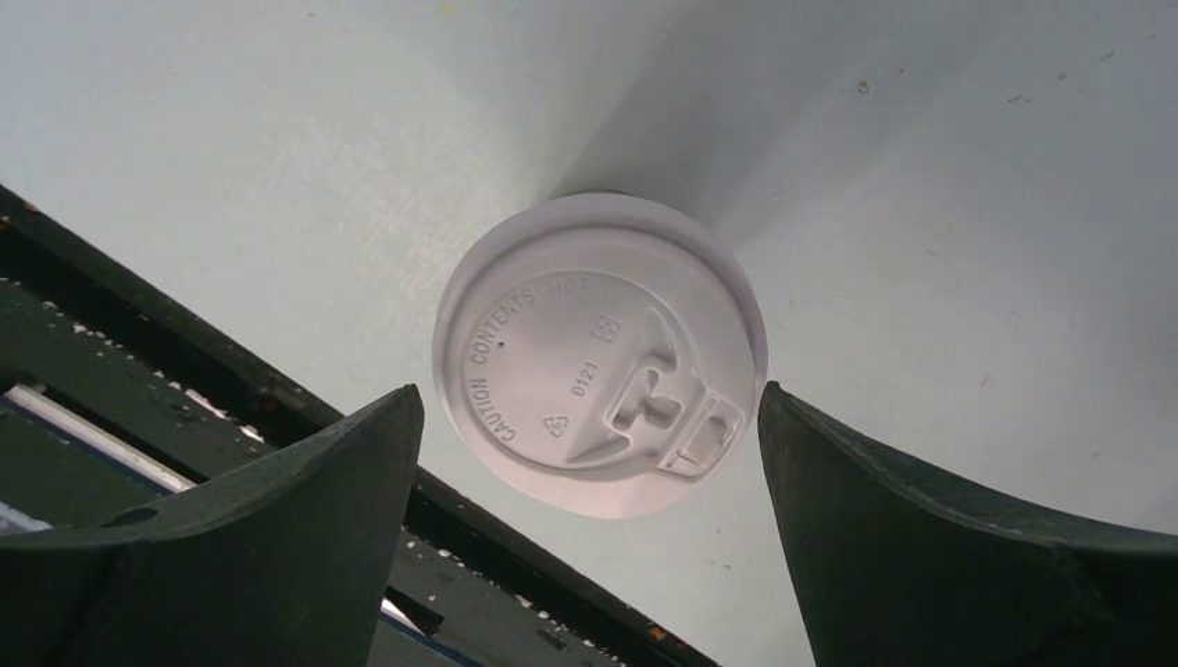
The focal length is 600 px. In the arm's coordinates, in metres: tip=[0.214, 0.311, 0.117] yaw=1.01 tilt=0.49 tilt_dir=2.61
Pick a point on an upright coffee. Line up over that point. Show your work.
Upright coffee: at (600, 373)
Spot straight below the gripper: (588, 390)
Offset right in the picture ≈ 0.003 m
Offset up in the picture ≈ 0.006 m
Picture right, in the arm's axes = (cos(yaw), sin(yaw)) = (cos(1.01), sin(1.01)) = (0.532, 0.847)
Picture up, in the arm's axes = (-sin(yaw), cos(yaw)) = (-0.847, 0.532)
Move = offset right × picture right + offset up × picture up = 0.003 × (0.532, 0.847) + 0.006 × (-0.847, 0.532) = (-0.003, 0.006) m
Target = tip + move = (0.214, 0.311) + (-0.003, 0.006) = (0.211, 0.317) m
Length of the move = √((-0.003)² + 0.006²) = 0.007 m
Already lined up (within 0.02 m)? 0.007 < 0.02, so yes
